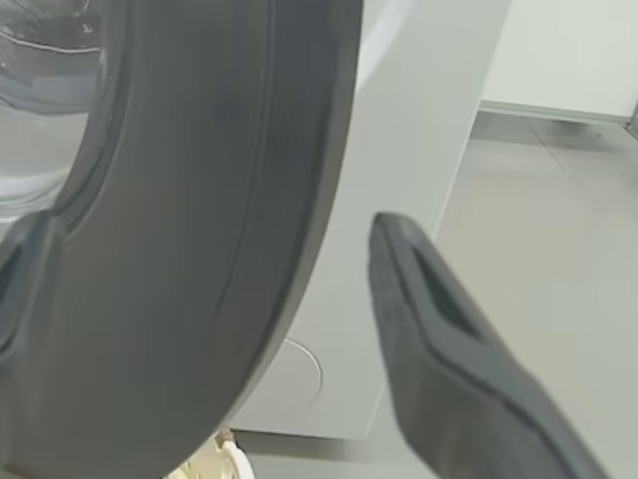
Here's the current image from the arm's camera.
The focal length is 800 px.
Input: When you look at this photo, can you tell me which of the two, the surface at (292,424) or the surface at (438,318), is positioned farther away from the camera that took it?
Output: the surface at (292,424)
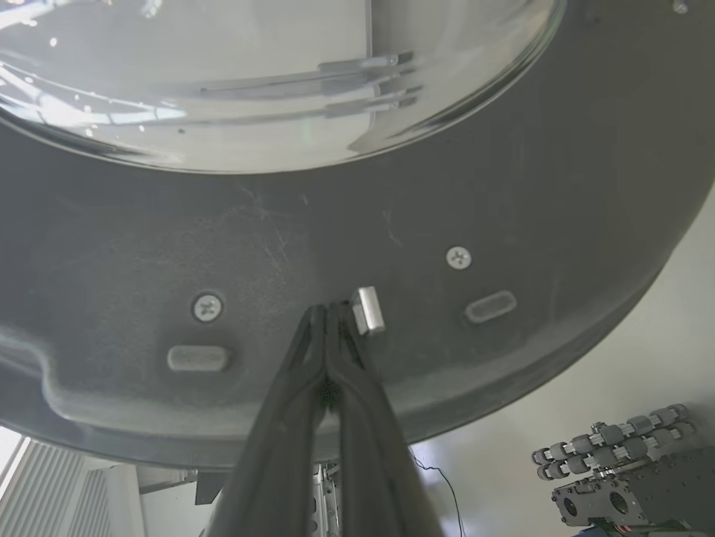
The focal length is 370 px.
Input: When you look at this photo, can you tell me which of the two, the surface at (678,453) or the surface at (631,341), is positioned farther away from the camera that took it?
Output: the surface at (631,341)
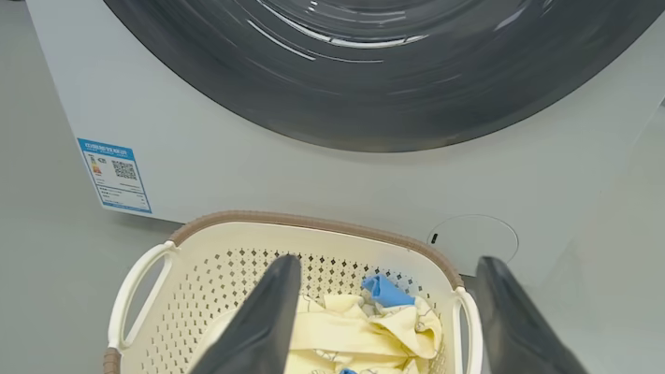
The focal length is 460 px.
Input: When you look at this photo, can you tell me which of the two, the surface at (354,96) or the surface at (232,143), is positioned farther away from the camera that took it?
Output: the surface at (232,143)
